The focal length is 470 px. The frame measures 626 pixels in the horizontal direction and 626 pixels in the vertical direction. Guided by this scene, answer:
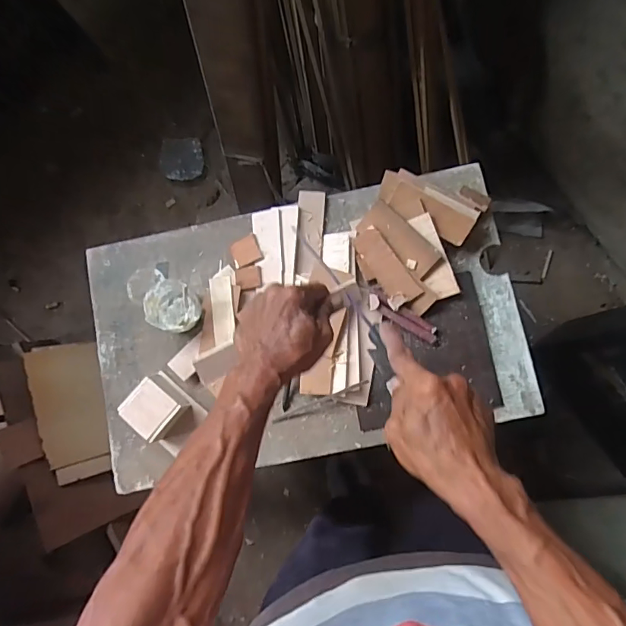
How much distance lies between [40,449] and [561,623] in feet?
3.254

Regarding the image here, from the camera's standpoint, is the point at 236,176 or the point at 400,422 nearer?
the point at 400,422

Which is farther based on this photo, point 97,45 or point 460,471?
point 97,45

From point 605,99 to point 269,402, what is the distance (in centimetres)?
90.3

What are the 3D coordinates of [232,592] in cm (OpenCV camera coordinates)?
(-18.8, 65.5, 110.3)

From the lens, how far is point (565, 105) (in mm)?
982

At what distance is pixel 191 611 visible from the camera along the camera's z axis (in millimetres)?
281

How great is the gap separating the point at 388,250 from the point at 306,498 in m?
0.753

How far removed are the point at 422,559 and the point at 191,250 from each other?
19.17 inches

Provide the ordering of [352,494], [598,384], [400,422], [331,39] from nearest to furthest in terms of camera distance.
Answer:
[400,422], [331,39], [598,384], [352,494]

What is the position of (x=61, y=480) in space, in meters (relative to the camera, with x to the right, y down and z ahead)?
(-0.524, 0.349, 0.981)

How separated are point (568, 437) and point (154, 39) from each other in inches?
55.80

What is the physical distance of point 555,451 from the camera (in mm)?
1129

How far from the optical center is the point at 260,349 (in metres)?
0.416

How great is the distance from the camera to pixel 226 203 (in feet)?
4.132

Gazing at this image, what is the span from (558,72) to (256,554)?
126.3 cm

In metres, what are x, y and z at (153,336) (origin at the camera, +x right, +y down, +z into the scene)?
(-0.226, 0.033, 0.667)

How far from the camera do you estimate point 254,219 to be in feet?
2.187

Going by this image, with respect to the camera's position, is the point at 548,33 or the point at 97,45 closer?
the point at 548,33

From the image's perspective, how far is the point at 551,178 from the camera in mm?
1114

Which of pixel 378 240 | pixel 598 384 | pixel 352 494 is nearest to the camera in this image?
pixel 378 240

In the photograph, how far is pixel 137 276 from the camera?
0.673 meters

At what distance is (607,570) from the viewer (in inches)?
35.19
